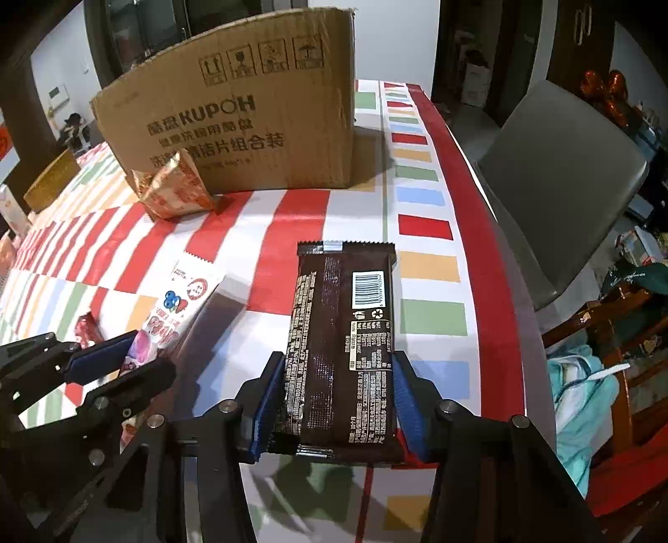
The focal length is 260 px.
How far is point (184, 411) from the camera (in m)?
0.117
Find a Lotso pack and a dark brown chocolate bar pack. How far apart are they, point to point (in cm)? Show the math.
Lotso pack: at (180, 305), depth ~ 11.9 cm
Dark brown chocolate bar pack: at (342, 334), depth ~ 12.0 cm
Gap in the image plane ~ 8.7 cm
Depth gap = 12.0 - 11.9 = 0.1 cm
Distance = sqrt(gap in the image plane**2 + depth gap**2) = sqrt(8.7**2 + 0.1**2) = 8.7 cm
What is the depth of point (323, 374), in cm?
10.9
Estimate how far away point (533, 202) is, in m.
0.443
